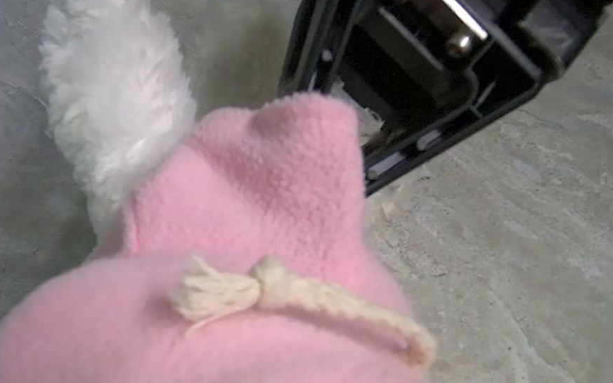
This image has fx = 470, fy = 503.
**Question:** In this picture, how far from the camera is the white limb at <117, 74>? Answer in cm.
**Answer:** 15.4cm

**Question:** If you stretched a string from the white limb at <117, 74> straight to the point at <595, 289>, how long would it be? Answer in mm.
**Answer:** 293mm

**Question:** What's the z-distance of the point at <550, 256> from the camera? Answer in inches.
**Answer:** 12.8in

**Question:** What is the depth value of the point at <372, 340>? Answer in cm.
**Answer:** 8.5cm

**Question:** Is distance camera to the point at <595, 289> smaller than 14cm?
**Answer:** No

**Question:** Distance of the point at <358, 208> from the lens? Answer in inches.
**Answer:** 4.6in

